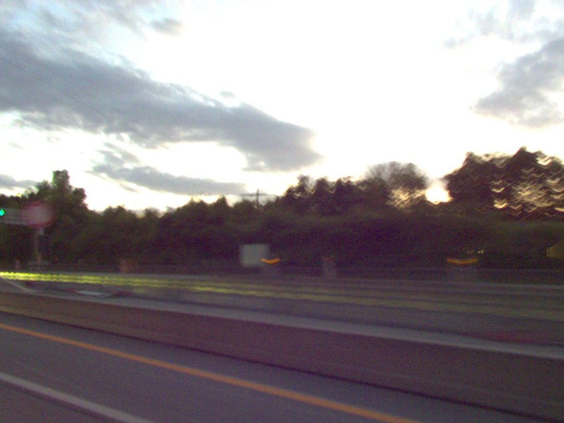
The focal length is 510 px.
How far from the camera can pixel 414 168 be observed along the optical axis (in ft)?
187

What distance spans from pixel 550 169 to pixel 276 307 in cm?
3952

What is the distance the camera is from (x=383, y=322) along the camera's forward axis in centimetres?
1107

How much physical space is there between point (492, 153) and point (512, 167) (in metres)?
4.89

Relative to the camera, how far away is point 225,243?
1916 inches

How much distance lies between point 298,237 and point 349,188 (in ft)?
68.6

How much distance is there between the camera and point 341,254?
39.2 meters

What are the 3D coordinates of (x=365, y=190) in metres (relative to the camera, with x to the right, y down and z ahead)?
(10.55, -2.50, 64.33)

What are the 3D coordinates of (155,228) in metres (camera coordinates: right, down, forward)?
(-13.33, 1.82, 53.57)

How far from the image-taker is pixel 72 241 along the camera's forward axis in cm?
7040

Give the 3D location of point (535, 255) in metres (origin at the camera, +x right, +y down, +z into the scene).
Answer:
(15.06, 2.55, 29.86)

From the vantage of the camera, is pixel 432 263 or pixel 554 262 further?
pixel 432 263

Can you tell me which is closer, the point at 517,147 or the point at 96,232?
the point at 517,147

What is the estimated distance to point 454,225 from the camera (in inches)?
1347

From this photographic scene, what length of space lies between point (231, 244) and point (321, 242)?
36.9ft

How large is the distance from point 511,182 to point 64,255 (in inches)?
2174

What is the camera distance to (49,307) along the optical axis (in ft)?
36.1

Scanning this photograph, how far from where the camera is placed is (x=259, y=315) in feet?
42.6

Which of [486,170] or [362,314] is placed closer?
[362,314]

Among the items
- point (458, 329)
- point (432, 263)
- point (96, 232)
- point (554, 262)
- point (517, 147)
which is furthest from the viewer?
point (96, 232)

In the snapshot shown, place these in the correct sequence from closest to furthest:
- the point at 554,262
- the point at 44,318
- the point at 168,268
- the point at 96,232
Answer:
the point at 44,318
the point at 554,262
the point at 168,268
the point at 96,232

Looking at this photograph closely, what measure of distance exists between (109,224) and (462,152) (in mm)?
43165

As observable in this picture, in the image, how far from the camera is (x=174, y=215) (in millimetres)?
54863
